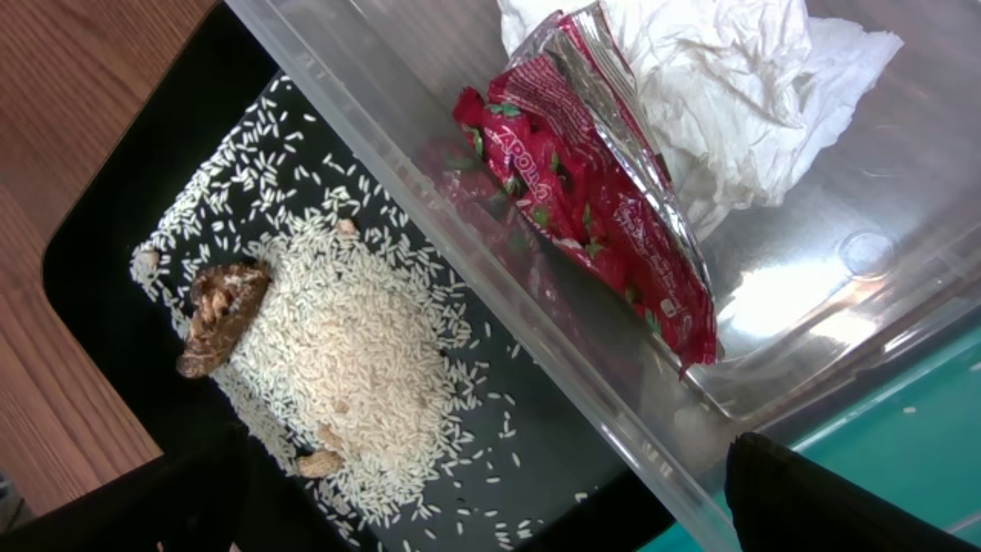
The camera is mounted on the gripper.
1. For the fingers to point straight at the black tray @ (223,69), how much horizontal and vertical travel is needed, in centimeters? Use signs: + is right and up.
(-12.2, 5.8)
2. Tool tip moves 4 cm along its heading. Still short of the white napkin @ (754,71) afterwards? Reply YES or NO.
YES
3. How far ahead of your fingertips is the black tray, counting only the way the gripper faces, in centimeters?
17.3
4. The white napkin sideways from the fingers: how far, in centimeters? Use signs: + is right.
8.7
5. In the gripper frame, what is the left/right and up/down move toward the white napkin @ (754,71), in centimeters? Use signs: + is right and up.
(8.7, 6.2)
